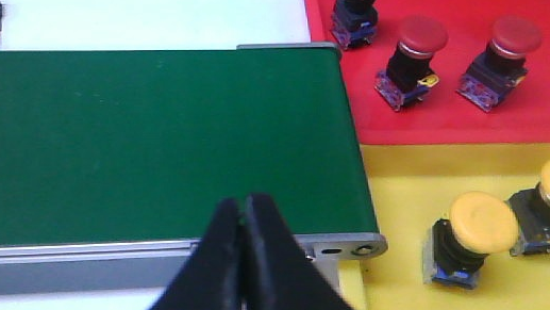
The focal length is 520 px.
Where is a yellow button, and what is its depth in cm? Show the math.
Pixel: (484, 224)
Edges: (450, 222), (516, 222)
Apparent size = 516 - 450 = 66 px
True size ≈ 3.6 cm
Distance from the camera = focal length × true size / apparent size = 520 × 3.6 / 66 = 28.4 cm
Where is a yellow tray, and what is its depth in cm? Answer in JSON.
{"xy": [532, 297], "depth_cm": 34.7}
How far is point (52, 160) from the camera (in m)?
0.33
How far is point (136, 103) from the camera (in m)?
0.36
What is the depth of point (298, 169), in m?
0.33
